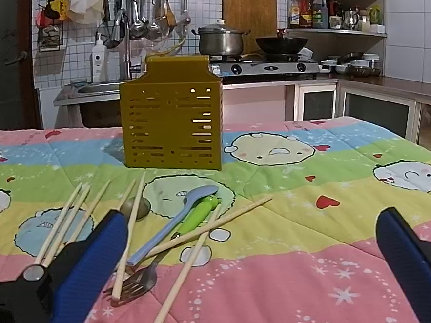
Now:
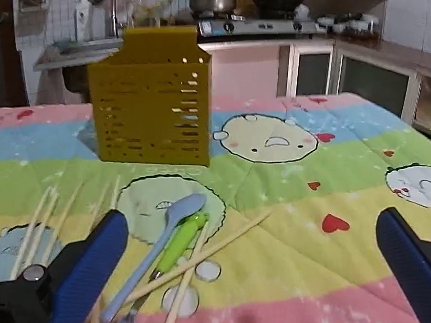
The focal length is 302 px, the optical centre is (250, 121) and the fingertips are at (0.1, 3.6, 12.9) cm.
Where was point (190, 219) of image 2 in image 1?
[205, 200]
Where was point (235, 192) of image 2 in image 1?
[243, 186]
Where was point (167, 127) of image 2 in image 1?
[186, 136]
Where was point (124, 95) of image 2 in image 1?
[149, 109]
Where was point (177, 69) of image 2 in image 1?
[195, 86]
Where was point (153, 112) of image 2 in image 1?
[174, 124]
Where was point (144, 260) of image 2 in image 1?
[164, 227]
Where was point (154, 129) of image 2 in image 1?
[175, 138]
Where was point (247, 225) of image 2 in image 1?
[253, 205]
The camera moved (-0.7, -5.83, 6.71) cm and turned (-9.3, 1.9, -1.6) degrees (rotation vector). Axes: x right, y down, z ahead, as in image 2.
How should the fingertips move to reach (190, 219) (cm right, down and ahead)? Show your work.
Match in image 1: (205, 200)
Lens distortion: small
With the camera's turn undone = (205, 200) rotated by (9.3, -1.9, 1.6) degrees = (195, 148)
Shift in y = 148 - 219 = -71 px
Pixels from centre = 148 - 121 = 27 px
Depth = (focal length * move down - pixels from centre * move ahead) / shift = (302 * (-5.83) - 27 * 6.71) / (-71) = (-1760.66 - 181.17) / (-71) = -1941.83 / (-71) = 27.3 cm
Right of the camera: about -5.8 cm
Down from the camera: about 9.3 cm
From the fingertips = (right, down, depth) - fingertips = (-5.8, 9.3, 27.3) - (0.1, 3.6, 12.9) = (-5.9, 5.7, 14.4) cm
Would closing now pinch that exact spot? no
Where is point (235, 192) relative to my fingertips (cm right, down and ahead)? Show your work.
Match in image 1: (243, 186)
Lens distortion: small
With the camera's turn undone = (243, 186) rotated by (9.3, -1.9, 1.6) degrees = (232, 136)
Shift in y = 136 - 192 = -56 px
Pixels from centre = 136 - 121 = 15 px
Depth = (focal length * move down - pixels from centre * move ahead) / shift = (302 * (-5.83) - 15 * 6.71) / (-56) = (-1760.66 - 100.65) / (-56) = -1861.31 / (-56) = 33.2 cm
Right of the camera: about -1.7 cm
Down from the camera: about 8.0 cm
From the fingertips = (right, down, depth) - fingertips = (-1.7, 8.0, 33.2) - (0.1, 3.6, 12.9) = (-1.8, 4.4, 20.3) cm
Would closing now pinch that exact spot? no
